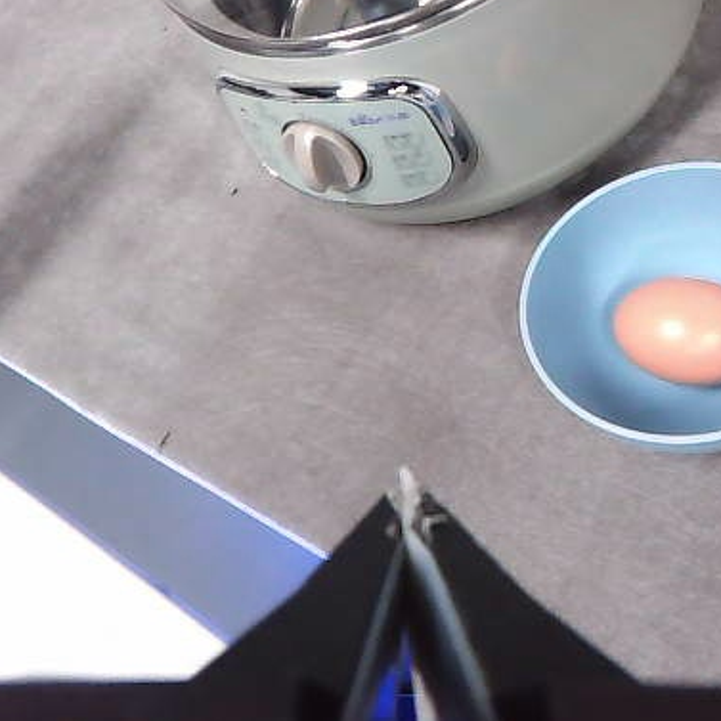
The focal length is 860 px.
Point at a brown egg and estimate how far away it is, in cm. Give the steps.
Position in the image: (691, 329)
Endpoints: (689, 278), (689, 385)
Span in the image = 385 − 278 = 107 px
Actual span ≈ 4.3 cm
Distance from the camera = focal length × actual span / span in the image = 860 × 4.3 / 107 = 34.6 cm
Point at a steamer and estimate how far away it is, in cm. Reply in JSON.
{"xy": [547, 64], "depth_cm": 34.7}
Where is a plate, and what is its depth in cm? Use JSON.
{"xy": [588, 360], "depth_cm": 36.0}
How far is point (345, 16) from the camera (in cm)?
47.2
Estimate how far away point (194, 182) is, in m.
0.53
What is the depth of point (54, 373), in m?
0.49
